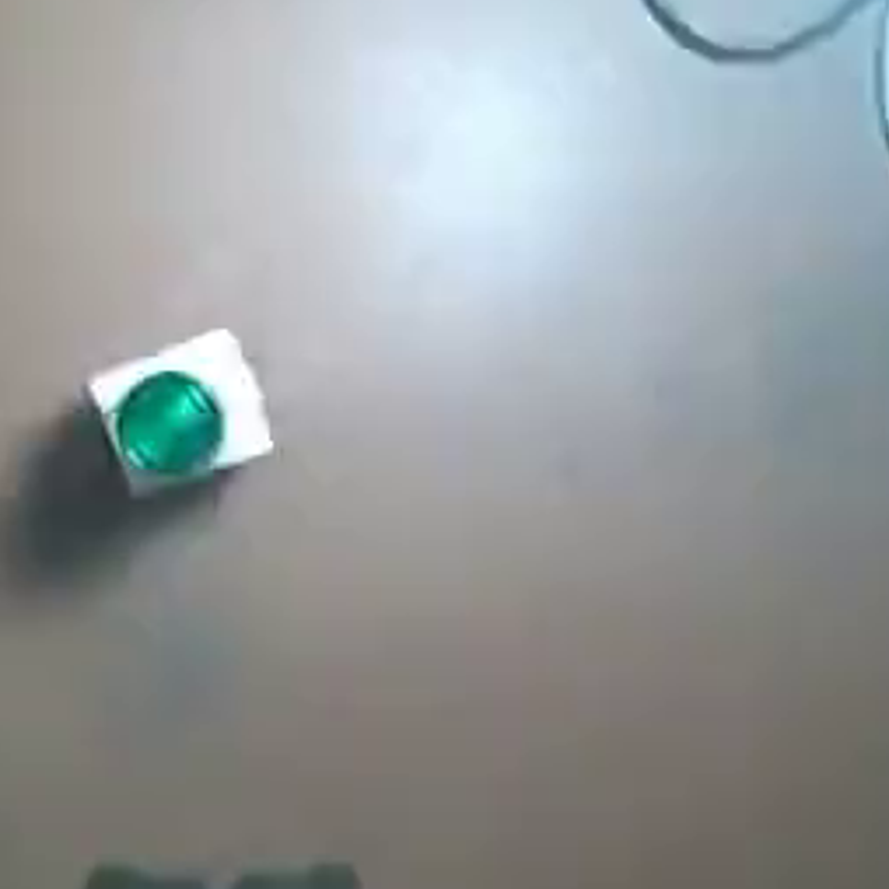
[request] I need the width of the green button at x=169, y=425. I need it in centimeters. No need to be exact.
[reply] 2 cm
